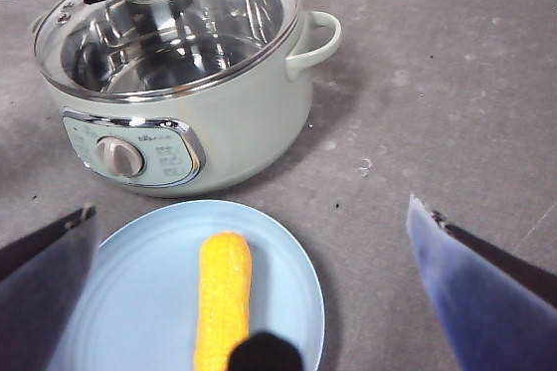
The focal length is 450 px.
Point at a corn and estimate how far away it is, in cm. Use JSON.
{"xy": [226, 259], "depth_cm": 33.7}
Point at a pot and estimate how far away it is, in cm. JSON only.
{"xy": [228, 109], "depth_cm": 34.4}
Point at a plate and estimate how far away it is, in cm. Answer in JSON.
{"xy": [133, 320], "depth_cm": 34.4}
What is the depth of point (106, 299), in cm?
35.6
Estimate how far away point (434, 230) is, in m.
0.12
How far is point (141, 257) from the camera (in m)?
0.38
